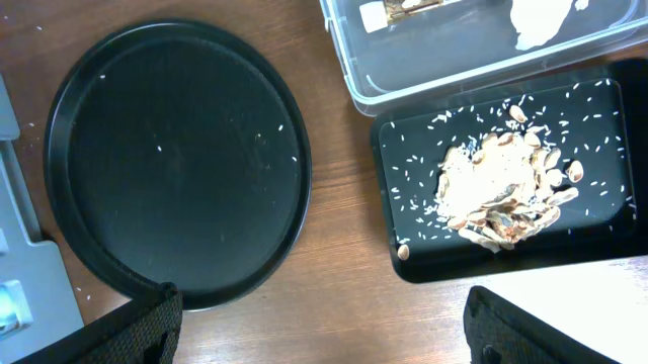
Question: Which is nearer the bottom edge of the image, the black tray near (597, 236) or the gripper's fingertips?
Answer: The gripper's fingertips.

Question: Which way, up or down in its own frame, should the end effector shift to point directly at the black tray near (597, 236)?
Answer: Down.

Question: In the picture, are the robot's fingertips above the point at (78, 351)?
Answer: Yes.

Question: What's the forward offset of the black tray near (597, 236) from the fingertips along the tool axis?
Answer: ~0.224 m.

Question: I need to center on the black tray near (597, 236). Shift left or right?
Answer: Right.

